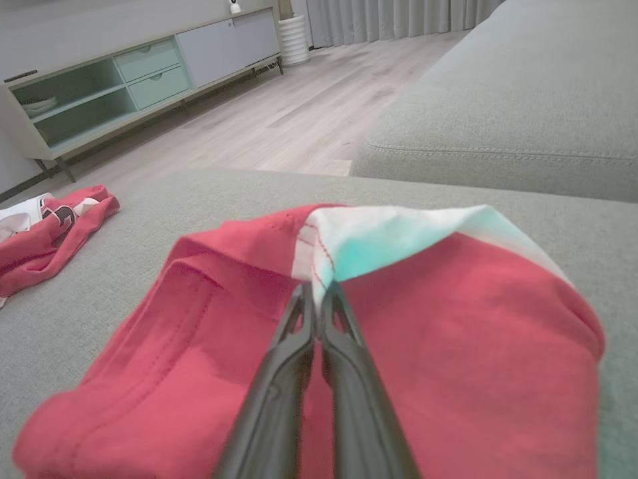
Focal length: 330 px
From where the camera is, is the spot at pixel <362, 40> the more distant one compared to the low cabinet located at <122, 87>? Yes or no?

yes

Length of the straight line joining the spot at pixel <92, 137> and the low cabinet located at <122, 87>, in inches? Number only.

13.9

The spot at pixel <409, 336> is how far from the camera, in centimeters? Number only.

10.9

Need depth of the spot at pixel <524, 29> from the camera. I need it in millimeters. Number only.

724

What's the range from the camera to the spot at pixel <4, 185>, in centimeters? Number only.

175.7

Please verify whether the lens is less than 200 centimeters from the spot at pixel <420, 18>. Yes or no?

no

